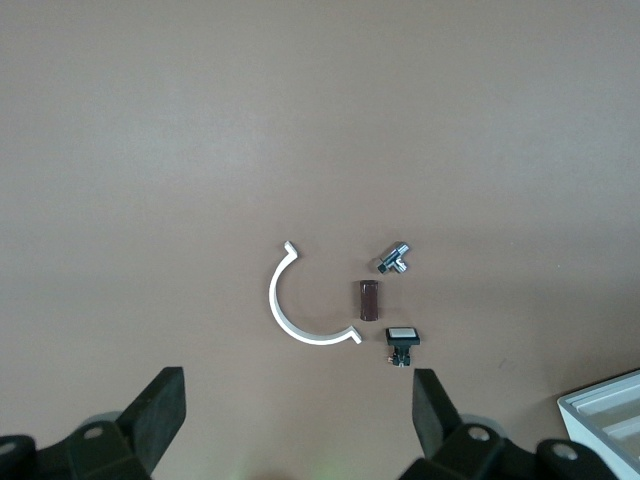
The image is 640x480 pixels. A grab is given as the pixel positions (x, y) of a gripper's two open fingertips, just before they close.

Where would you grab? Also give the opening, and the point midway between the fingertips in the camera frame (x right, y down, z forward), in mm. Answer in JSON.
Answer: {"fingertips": [[353, 299], [382, 298]], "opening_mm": 47, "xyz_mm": [73, 89, 630]}

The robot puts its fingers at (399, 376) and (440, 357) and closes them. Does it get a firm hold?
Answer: No

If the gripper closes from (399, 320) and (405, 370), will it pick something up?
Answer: Yes

